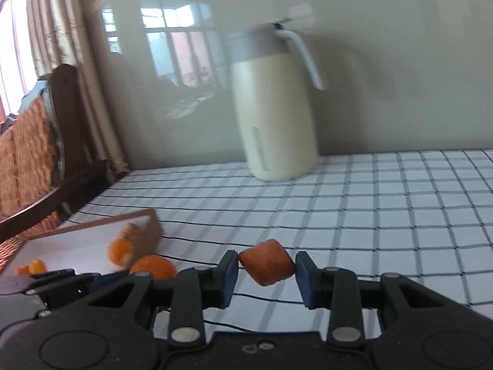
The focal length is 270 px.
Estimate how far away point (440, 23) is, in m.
0.359
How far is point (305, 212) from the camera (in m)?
0.379
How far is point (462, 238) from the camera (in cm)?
25.1
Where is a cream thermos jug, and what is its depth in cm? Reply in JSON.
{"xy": [272, 106], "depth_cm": 42.2}
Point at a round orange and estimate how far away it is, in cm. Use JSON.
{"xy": [119, 250], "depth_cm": 33.1}
